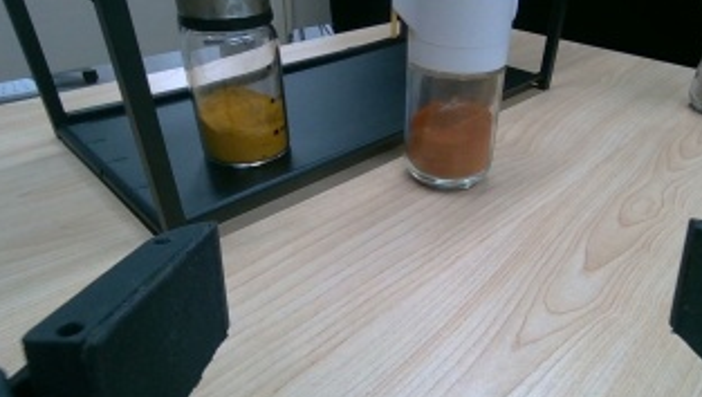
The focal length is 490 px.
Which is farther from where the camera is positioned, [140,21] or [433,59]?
[140,21]

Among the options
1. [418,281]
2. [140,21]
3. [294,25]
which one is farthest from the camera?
[294,25]

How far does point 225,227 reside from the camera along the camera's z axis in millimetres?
300

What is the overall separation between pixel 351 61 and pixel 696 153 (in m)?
0.345

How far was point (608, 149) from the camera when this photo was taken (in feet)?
1.239

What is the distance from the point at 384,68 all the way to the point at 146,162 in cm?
32.7

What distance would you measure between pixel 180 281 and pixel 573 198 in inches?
11.73

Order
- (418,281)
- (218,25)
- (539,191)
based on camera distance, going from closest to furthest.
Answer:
(418,281)
(218,25)
(539,191)

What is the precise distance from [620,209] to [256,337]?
0.242 m

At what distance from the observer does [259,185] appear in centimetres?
31.0

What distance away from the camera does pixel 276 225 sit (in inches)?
11.84

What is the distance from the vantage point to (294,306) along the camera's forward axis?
0.240 m

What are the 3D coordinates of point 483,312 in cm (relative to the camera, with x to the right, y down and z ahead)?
(6.5, 5.6, 23.2)

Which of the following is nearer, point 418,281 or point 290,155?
point 418,281

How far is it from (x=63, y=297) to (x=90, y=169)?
0.137 metres

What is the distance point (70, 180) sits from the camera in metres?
0.349

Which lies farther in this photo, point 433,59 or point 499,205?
point 499,205

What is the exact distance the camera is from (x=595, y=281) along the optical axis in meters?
0.250

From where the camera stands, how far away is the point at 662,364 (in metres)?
0.202

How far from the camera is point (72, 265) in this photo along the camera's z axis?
270 millimetres

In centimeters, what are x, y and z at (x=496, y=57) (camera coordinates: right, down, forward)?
(8.2, -8.0, 27.0)

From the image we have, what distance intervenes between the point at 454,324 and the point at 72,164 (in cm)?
29.8

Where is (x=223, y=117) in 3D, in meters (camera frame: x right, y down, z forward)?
(-0.081, -0.052, 0.322)
